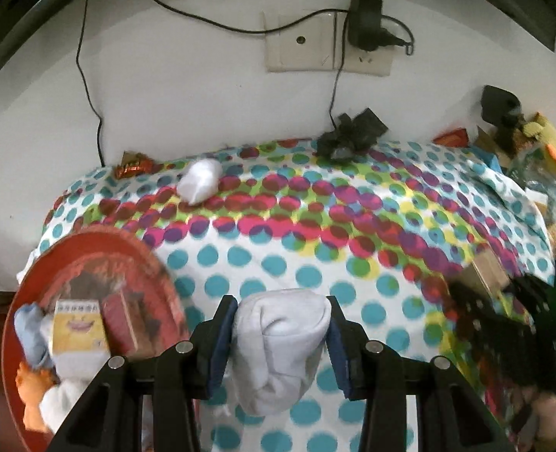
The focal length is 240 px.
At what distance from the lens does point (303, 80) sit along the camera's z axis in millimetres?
273

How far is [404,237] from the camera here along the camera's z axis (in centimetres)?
23.5

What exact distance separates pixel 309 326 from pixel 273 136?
0.307 meters

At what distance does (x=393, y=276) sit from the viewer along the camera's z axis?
20.8cm

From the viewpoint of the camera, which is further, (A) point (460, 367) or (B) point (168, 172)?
(B) point (168, 172)

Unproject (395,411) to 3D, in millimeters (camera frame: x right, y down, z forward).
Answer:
(30, 47, 41)

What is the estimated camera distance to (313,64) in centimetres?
25.0

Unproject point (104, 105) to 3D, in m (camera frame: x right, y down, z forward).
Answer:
(-0.250, -0.180, 0.242)

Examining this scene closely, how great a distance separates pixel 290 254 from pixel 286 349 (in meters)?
0.147

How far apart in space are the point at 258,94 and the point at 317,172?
0.440 ft

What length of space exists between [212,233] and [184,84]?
202 mm

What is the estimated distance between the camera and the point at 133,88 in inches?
9.35

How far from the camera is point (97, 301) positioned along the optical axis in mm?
200

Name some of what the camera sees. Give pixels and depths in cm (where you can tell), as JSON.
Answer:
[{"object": "rolled white sock", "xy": [281, 350], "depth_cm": 8.4}, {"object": "dotted worktop", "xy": [319, 257], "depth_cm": 22.6}, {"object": "red basin", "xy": [50, 257]}]

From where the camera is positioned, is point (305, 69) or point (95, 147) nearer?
point (305, 69)

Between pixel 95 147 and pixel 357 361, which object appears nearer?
pixel 357 361

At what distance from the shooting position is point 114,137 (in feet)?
0.944

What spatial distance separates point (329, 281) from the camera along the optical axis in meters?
0.211
